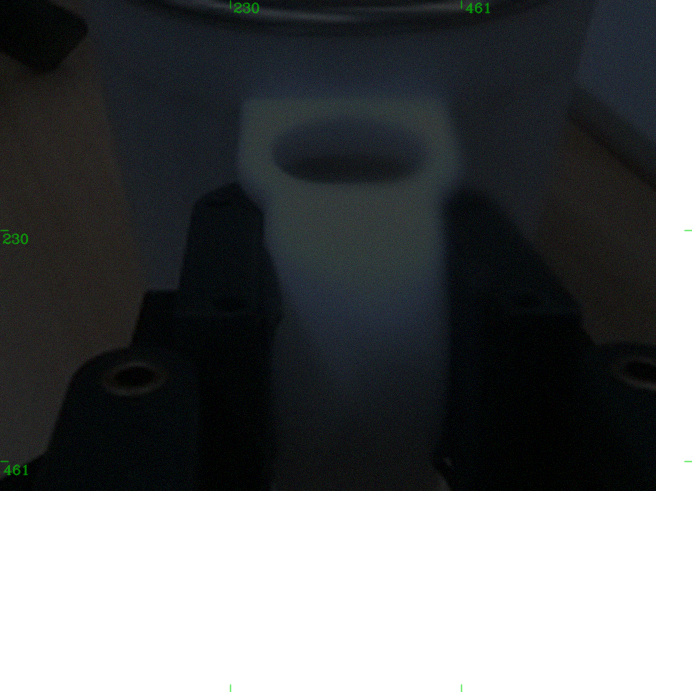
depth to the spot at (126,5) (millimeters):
91
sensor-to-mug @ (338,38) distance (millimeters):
87
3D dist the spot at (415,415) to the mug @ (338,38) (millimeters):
41
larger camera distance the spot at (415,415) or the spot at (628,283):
spot at (628,283)
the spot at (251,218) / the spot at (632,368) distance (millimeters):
39
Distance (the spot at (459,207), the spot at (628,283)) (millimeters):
148
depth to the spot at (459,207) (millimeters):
87
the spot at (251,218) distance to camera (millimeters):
84
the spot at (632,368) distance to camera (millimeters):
71
